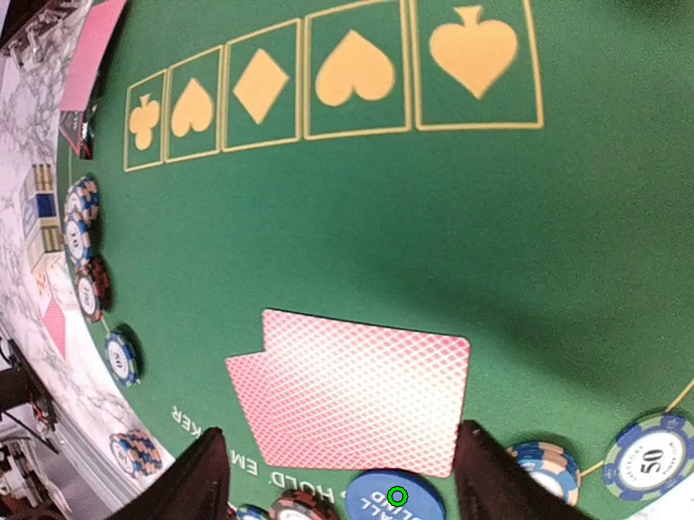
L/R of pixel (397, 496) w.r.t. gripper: right
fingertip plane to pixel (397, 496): 2 cm
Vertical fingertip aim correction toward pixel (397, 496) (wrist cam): down
